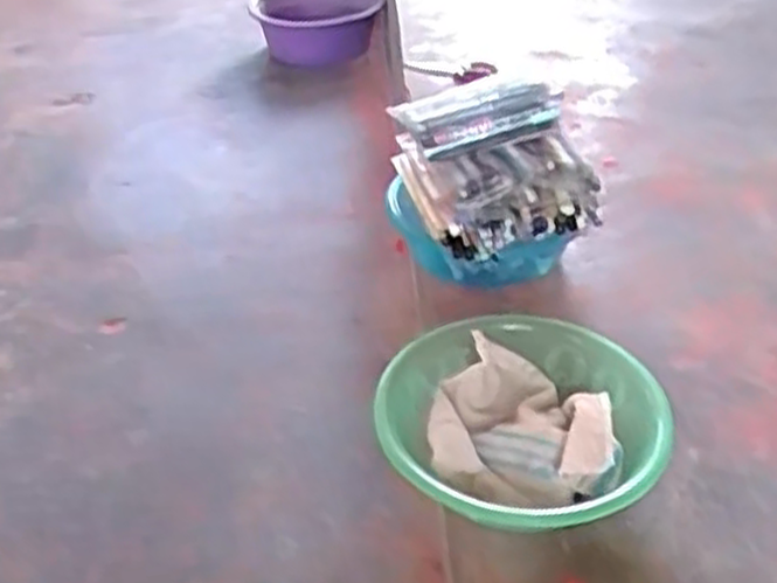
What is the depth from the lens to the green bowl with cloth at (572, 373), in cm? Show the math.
Opposite edges: (374, 426), (675, 426)
Actual size across the line of sight: about 25.7 cm
Size in the image = 675 - 374 = 301 px
Focal length: about 930 px
Depth = focal length * actual size / size in the image = 930 * 25.7 / 301 = 79.4 cm
